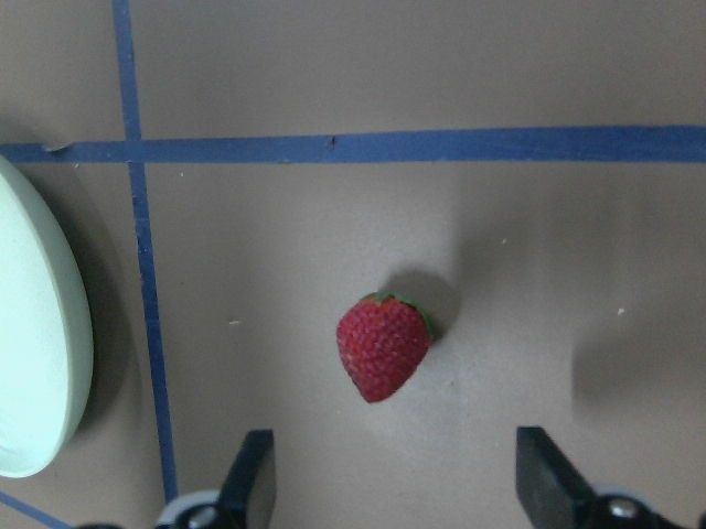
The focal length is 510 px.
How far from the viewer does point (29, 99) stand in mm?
251

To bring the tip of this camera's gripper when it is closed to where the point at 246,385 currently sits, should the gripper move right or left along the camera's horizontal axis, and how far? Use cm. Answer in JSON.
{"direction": "left", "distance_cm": 6.0}

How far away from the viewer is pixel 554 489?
0.398 ft

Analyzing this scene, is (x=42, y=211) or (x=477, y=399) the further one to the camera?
(x=42, y=211)

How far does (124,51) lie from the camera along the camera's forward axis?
8.56 inches

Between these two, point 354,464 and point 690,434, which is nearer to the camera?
point 690,434

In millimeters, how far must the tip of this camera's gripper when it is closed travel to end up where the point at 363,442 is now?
47

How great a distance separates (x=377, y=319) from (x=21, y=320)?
0.22 meters

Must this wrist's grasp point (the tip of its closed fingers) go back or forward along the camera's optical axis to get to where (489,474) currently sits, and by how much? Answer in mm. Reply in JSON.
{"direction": "forward", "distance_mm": 23}

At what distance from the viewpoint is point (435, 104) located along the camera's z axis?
0.539 ft

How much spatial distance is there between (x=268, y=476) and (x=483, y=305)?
8.6cm

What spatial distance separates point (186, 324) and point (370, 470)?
0.10 meters

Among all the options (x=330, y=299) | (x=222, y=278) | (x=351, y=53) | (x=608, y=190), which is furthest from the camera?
(x=222, y=278)

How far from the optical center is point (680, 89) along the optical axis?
135 millimetres

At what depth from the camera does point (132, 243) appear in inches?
9.40

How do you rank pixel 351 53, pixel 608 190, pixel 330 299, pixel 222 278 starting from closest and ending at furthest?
pixel 608 190, pixel 351 53, pixel 330 299, pixel 222 278

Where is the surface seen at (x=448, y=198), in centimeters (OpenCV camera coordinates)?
(3.1, -2.2, 16.9)

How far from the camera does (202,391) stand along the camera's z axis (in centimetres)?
24.0

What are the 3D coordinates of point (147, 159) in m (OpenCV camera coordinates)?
(-0.091, -0.047, 0.224)

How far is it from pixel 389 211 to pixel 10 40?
21.4 cm

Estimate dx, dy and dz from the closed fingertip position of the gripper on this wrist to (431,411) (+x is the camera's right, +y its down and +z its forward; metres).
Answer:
(0.016, -0.004, 0.028)

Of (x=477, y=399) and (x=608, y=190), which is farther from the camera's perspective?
(x=477, y=399)

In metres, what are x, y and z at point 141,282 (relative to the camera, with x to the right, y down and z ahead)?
(-0.100, 0.008, 0.242)

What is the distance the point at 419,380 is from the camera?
0.617 feet

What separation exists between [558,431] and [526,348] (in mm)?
30

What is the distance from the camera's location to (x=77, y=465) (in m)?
0.30

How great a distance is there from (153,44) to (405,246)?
0.441 feet
